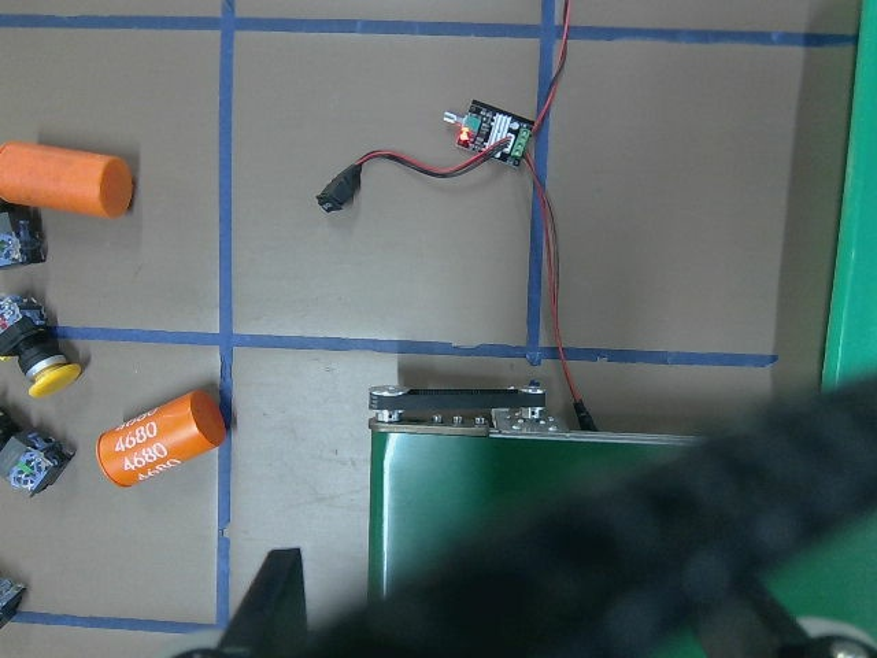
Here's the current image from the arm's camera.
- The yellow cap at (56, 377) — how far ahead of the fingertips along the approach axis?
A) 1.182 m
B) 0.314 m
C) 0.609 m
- B) 0.314 m
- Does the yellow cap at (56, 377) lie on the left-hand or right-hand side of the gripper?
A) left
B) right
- A) left
